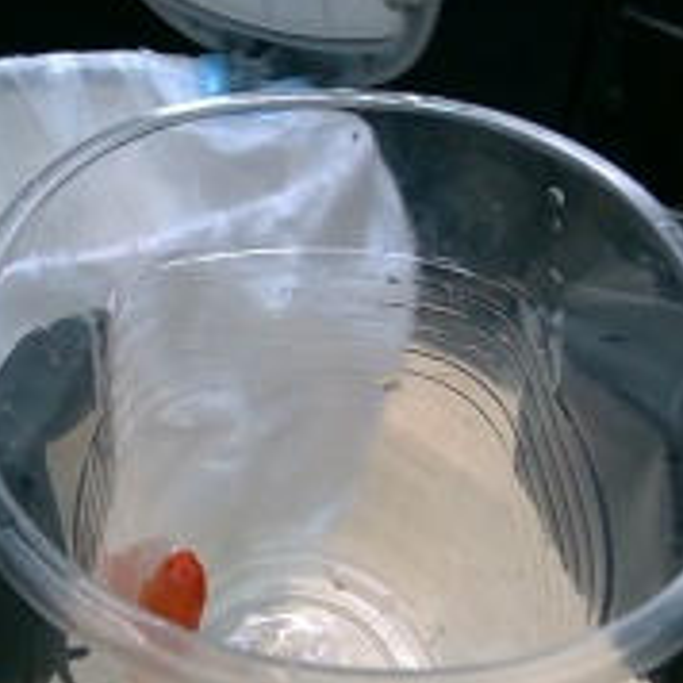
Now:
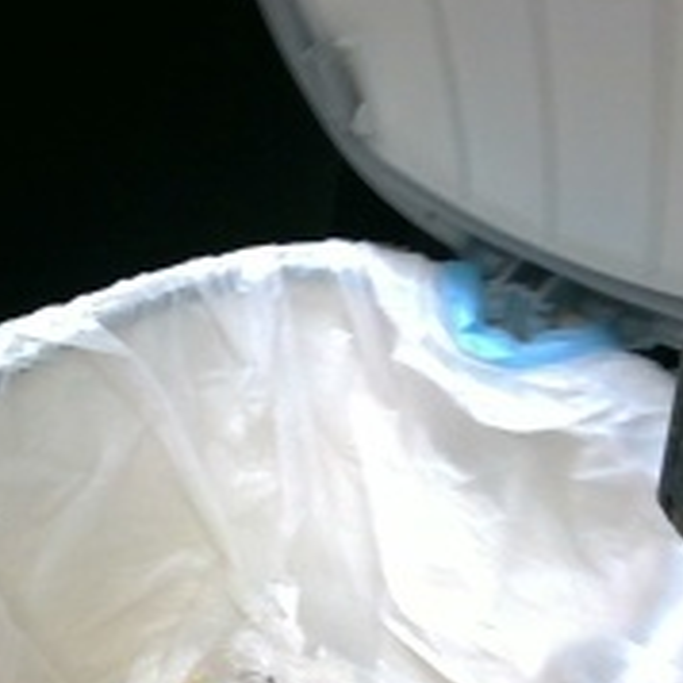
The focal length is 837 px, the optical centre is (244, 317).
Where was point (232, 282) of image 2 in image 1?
[40, 74]
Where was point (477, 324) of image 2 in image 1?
[223, 90]
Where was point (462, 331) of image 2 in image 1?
[211, 95]
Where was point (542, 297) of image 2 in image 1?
[265, 63]
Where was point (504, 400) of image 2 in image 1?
[237, 133]
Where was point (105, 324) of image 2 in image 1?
out of view
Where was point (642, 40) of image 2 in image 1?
out of view
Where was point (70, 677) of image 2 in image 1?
out of view
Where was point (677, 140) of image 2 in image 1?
out of view
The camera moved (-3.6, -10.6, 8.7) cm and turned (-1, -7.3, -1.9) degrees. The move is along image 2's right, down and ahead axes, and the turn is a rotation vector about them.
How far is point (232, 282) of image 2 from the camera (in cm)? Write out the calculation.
Same point in image 1: (40, 74)
Lens distortion: small
With the camera's turn undone = (40, 74) rotated by (1, 7.3, 1.9) degrees = (158, 59)
Parallax in y = 59 - 282 = -223 px
Pixels from centre = 59 - 317 = -258 px
Depth = (focal length * move down - pixels from centre * move ahead) / parallax = (837 * (-10.6) - (-258) * 8.7) / (-223) = (-8872.2 - (-2244.6)) / (-223) = -6627.6 / (-223) = 29.7 cm
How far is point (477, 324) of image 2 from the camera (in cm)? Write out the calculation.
Same point in image 1: (223, 90)
Lens distortion: small
With the camera's turn undone = (223, 90) rotated by (1, 7.3, 1.9) degrees = (338, 74)
Parallax in y = 74 - 324 = -250 px
Pixels from centre = 74 - 317 = -243 px
Depth = (focal length * move down - pixels from centre * move ahead) / parallax = (837 * (-10.6) - (-243) * 8.7) / (-250) = (-8872.2 - (-2114.1)) / (-250) = -6758.1 / (-250) = 27.0 cm
